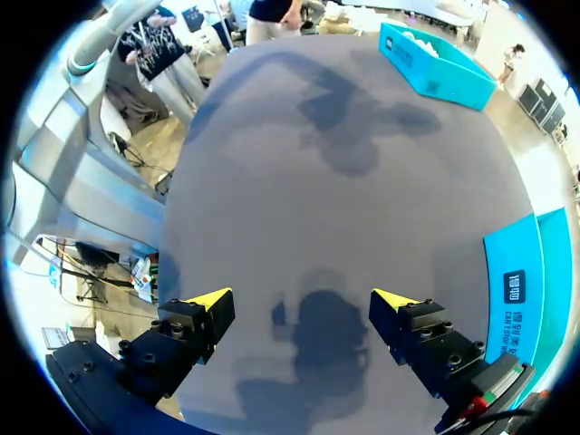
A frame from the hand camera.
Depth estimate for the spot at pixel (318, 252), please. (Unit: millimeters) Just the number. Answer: 278
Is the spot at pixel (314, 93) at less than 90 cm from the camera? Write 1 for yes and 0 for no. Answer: 1
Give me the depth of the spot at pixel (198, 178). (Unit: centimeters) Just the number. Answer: 34.8
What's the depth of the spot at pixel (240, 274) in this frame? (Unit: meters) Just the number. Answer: 0.280
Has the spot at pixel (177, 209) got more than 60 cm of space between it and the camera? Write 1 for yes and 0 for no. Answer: 0
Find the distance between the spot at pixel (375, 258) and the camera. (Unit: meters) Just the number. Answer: 0.264
